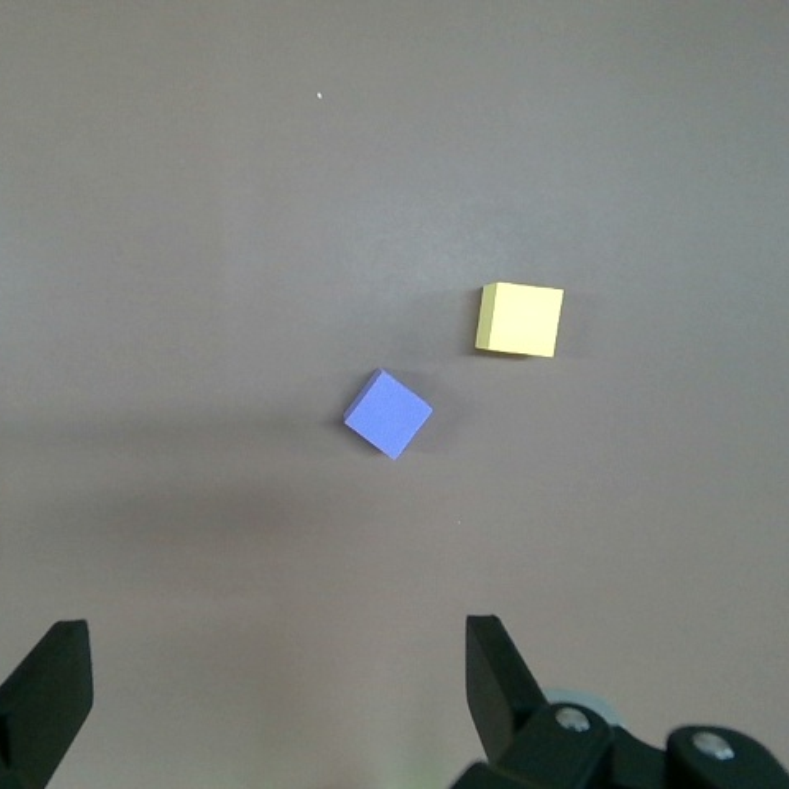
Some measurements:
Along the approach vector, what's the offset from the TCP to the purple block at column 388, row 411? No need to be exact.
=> 43 centimetres
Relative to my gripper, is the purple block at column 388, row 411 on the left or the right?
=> right
